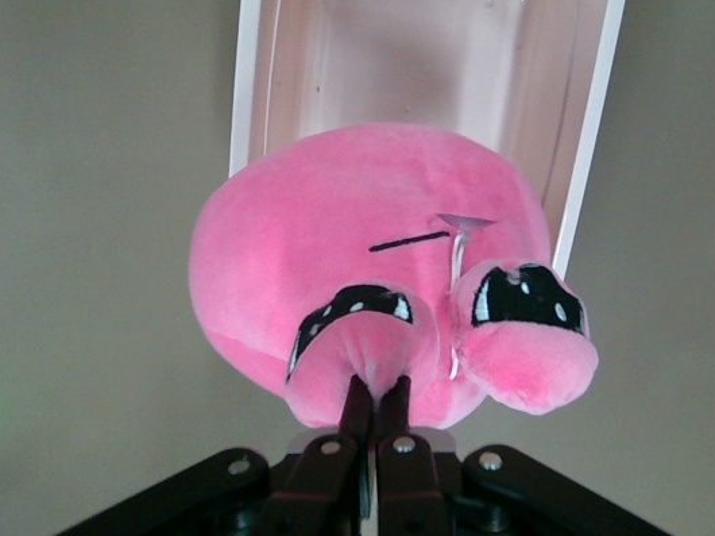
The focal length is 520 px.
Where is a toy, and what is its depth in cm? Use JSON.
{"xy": [377, 253], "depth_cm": 19.9}
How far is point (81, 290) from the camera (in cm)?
49.8
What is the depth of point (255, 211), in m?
0.216
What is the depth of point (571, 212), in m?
0.360
